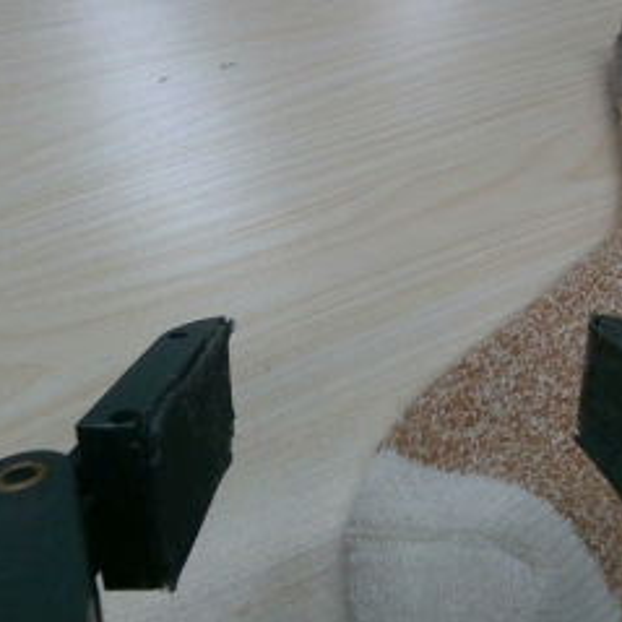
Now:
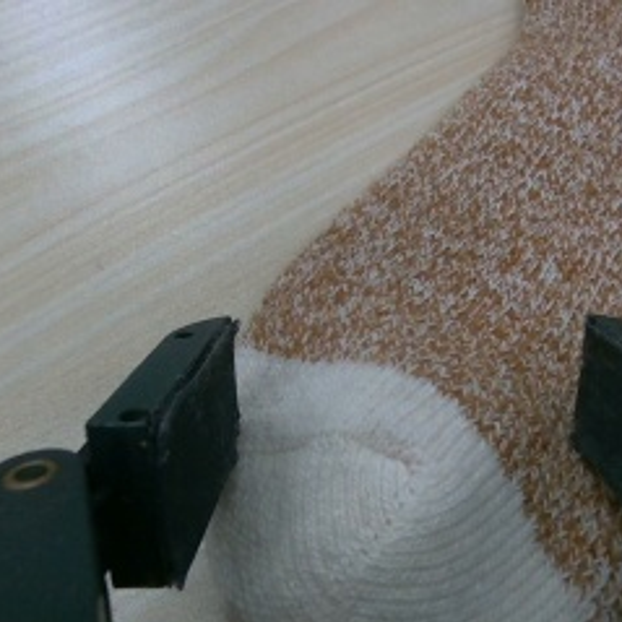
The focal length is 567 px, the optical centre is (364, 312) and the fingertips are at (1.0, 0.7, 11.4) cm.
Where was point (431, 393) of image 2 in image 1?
[549, 510]
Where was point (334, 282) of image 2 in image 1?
[465, 408]
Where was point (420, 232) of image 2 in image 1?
[536, 377]
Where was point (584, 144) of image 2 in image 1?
out of view
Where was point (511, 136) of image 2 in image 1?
[614, 307]
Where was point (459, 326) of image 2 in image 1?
[567, 459]
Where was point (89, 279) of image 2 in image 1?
[258, 378]
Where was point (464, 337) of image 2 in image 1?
[572, 468]
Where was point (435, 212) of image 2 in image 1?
[549, 362]
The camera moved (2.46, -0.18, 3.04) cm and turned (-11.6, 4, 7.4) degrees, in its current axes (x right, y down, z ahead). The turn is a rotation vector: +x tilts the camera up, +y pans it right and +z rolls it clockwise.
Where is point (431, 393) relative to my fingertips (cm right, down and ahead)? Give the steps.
Match in image 1: (549, 510)
Lens distortion: small
Without the rotation = (549, 510) rotated by (11.6, -4, -7.4) degrees = (514, 365)
Parallax in x = 514 - 431 = 83 px
Pixels from centre = 514 - 364 = 150 px
Depth = (focal length * move right - pixels from centre * move ahead) / parallax = (567 * 2.46 - 150 * 3.04) / 83 = (1394.82 - 456) / 83 = 938.82 / 83 = 11.3 cm
Right of the camera = (x - centre x) * depth / focal length = (431 - 364) * 11.3 / 567 = 1.3 cm
Down from the camera = (y - centre y) * depth / focal length = (393 - 312) * 11.3 / 567 = 1.6 cm
Offset = (right, down, depth) - fingertips = (1.3, 1.6, 11.3) - (1.0, 0.7, 11.4) = (0.3, 0.9, -0.1) cm
Would closing now pinch that exact spot? yes
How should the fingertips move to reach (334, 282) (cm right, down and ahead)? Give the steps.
Match in image 1: (465, 408)
Lens distortion: small
Without the rotation = (465, 408) rotated by (11.6, -4, -7.4) degrees = (428, 281)
Parallax in x = 428 - 334 = 94 px
Pixels from centre = 428 - 364 = 64 px
Depth = (focal length * move right - pixels from centre * move ahead) / parallax = (567 * 2.46 - 64 * 3.04) / 94 = (1394.82 - 194.56) / 94 = 1200.26 / 94 = 12.8 cm
Right of the camera = (x - centre x) * depth / focal length = (334 - 364) * 12.8 / 567 = -0.7 cm
Down from the camera = (y - centre y) * depth / focal length = (282 - 312) * 12.8 / 567 = -0.7 cm
Offset = (right, down, depth) - fingertips = (-0.7, -0.7, 12.8) - (1.0, 0.7, 11.4) = (-1.7, -1.4, 1.4) cm
Would closing now pinch that exact spot? no
